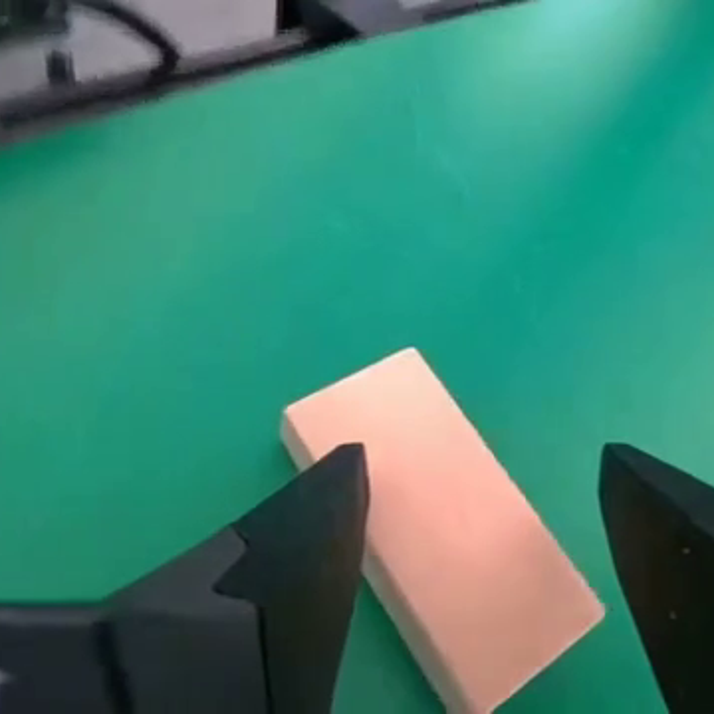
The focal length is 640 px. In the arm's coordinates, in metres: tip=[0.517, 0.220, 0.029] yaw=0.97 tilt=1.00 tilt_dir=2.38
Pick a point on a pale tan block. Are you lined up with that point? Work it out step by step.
Pale tan block: at (445, 532)
Spot straight below the gripper: (463, 488)
Gap right in the image ≈ -0.003 m
Gap up in the image ≈ -0.008 m
Image right, in the arm's axes = (cos(yaw), sin(yaw)) = (cos(0.97), sin(0.97)) = (0.565, 0.825)
Image up, in the arm's axes = (-sin(yaw), cos(yaw)) = (-0.825, 0.565)
Move = gap right × image right + gap up × image up = -0.003 × (0.565, 0.825) + (-0.008) × (-0.825, 0.565) = (0.005, -0.007) m
Goal = tip + move = (0.517, 0.220) + (0.005, -0.007) = (0.522, 0.213) m
Distance to move = √(0.005² + (-0.007)²) = 0.009 m
Lined up (within 0.02 m)? 0.009 < 0.02, so yes
